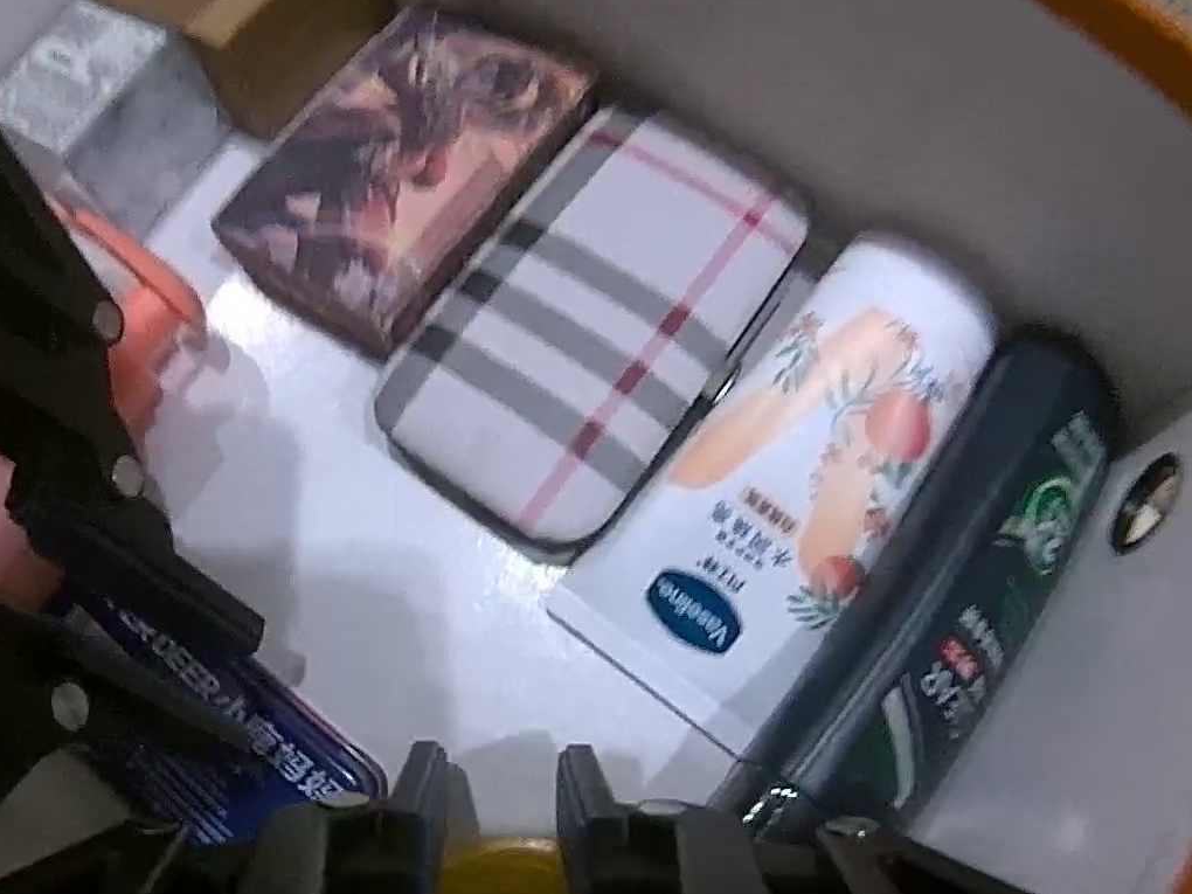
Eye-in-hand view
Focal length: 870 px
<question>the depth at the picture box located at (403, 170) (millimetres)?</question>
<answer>About 196 millimetres.</answer>
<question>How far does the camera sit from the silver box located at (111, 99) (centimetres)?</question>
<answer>About 18.5 centimetres.</answer>
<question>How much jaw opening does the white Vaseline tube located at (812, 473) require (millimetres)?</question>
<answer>About 48 millimetres.</answer>
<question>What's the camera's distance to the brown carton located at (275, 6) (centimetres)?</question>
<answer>About 18.9 centimetres.</answer>
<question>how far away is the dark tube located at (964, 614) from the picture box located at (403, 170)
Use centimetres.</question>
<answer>About 16.2 centimetres.</answer>
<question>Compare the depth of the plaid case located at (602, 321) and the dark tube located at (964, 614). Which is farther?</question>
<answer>The plaid case.</answer>
